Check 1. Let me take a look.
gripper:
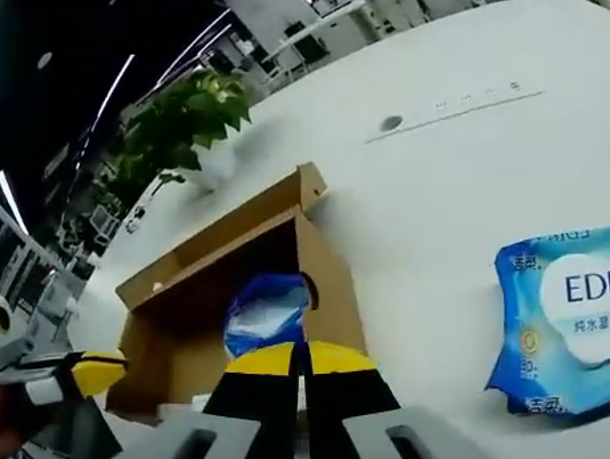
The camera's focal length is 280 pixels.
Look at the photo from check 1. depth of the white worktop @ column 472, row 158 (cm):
26
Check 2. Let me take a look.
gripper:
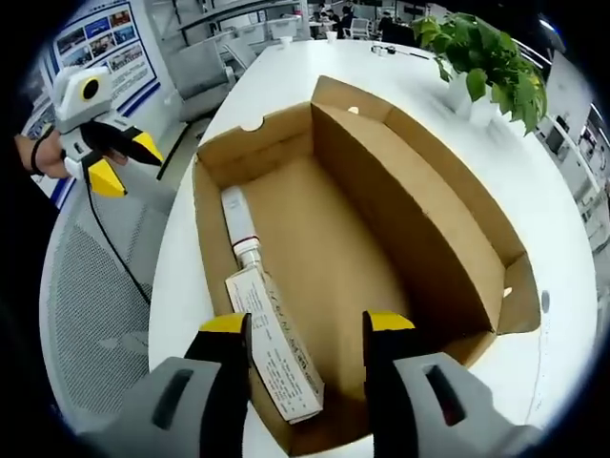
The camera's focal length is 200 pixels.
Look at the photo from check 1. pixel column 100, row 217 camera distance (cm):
434
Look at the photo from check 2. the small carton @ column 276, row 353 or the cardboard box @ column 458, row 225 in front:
small carton
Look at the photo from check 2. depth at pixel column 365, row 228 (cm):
22
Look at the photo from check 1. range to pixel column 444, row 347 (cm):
18
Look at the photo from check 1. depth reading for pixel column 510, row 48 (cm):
33
